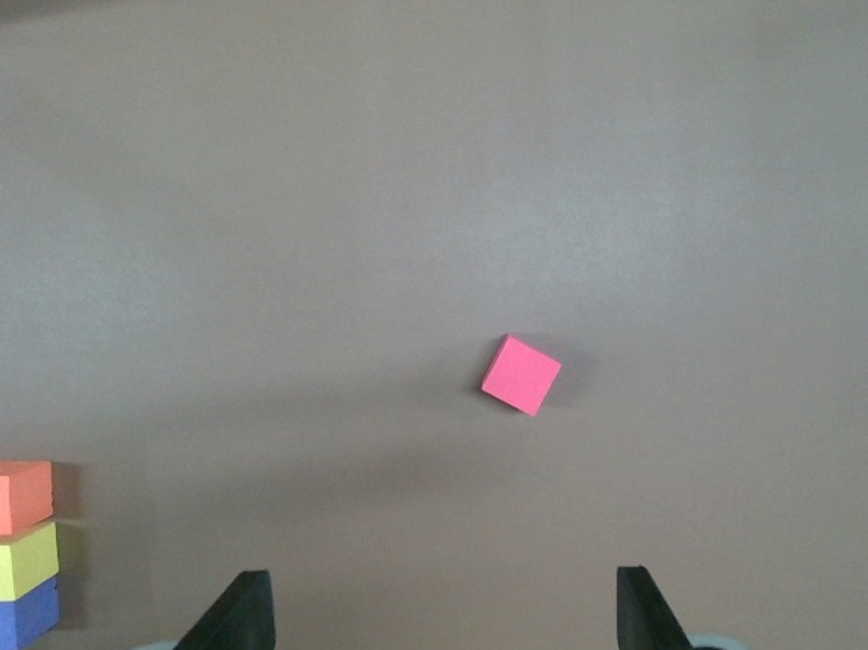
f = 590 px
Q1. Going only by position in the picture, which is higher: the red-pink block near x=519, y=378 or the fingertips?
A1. the red-pink block near x=519, y=378

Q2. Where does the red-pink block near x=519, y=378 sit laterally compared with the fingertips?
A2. right: 4.9 centimetres

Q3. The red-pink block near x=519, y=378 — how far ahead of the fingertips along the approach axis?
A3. roughly 42.0 centimetres

